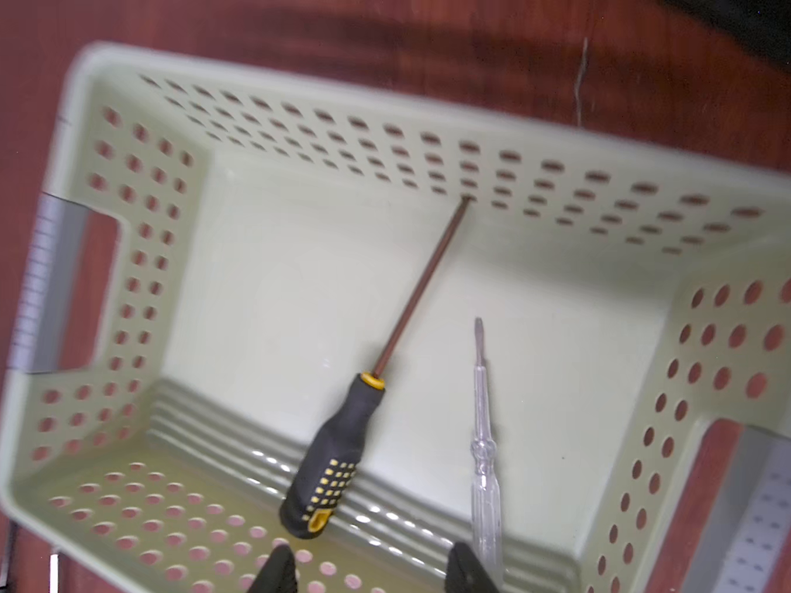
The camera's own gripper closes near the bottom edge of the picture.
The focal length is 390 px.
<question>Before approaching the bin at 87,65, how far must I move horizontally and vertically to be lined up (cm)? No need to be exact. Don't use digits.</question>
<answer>thirteen centimetres to the left, then eleven centimetres up</answer>
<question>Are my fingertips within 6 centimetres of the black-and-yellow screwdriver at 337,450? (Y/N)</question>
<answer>N</answer>
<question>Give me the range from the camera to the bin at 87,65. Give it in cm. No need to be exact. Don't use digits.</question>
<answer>seventeen centimetres</answer>
